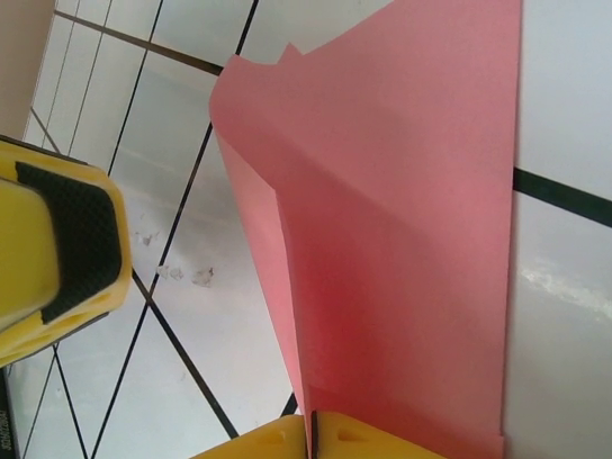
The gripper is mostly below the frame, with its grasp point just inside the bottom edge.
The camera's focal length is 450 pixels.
Input: From the jaws, how far left or right is the paper near 367,145?
Output: Right 14 mm.
Input: how far forward must the claw go to be level with the paper near 367,145
A. 46 mm
B. 92 mm
Output: A.
